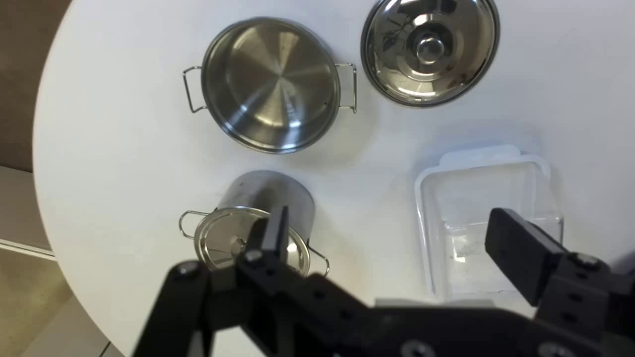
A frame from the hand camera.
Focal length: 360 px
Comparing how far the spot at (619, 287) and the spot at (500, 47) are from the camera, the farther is the spot at (500, 47).
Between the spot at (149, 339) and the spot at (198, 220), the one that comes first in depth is the spot at (149, 339).
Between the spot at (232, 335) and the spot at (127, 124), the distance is 0.266 m.
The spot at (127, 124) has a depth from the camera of 0.337 m.
